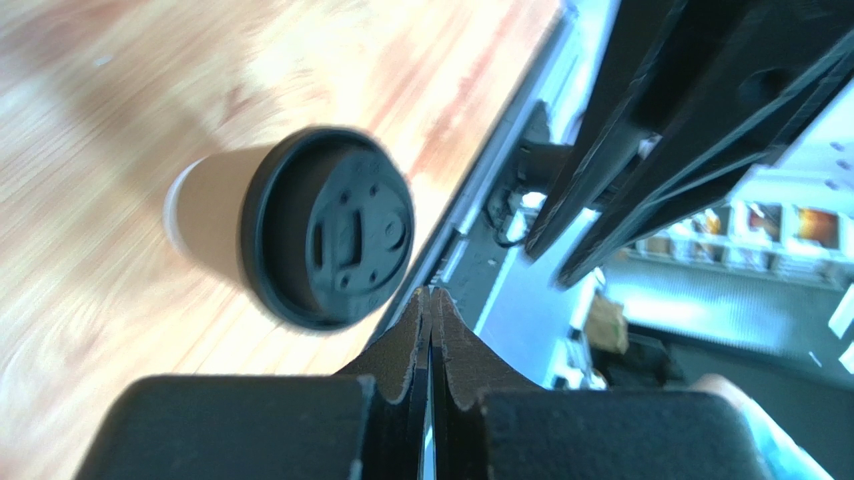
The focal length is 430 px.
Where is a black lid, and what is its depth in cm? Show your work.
Position in the image: (327, 222)
Edges: (317, 328), (336, 128)
Size in the image = √((336 - 317)² + (328 - 128)²) = 201 px
True size ≈ 8.0 cm
Distance = focal length × true size / size in the image = 430 × 8.0 / 201 = 17.1 cm
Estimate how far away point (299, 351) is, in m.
0.296
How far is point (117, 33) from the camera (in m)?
0.185
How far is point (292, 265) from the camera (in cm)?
15.7
